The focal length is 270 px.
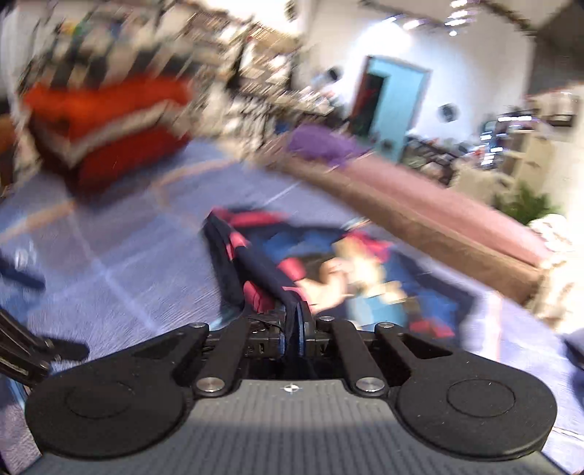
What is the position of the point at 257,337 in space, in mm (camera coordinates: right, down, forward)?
(-13, 34, 91)

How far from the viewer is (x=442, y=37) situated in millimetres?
3101

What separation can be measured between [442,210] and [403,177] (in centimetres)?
28.7

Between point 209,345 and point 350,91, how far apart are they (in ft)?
16.71

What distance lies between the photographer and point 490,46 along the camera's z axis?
2.65 meters

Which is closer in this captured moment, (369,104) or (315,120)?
(315,120)

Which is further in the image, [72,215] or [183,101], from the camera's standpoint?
[183,101]

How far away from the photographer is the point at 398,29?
3405mm

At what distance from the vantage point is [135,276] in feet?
0.96

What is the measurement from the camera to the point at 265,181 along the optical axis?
1.937ft

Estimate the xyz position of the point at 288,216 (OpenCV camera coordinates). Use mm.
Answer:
(-11, -42, 491)

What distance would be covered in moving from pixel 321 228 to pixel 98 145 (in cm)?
36.7

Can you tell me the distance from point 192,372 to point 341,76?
519.2cm

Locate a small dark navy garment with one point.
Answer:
[256, 256]

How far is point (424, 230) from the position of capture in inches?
32.61

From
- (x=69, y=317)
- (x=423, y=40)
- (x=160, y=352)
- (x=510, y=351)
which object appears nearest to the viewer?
(x=160, y=352)

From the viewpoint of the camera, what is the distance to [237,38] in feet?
9.47

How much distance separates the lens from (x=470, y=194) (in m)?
1.92
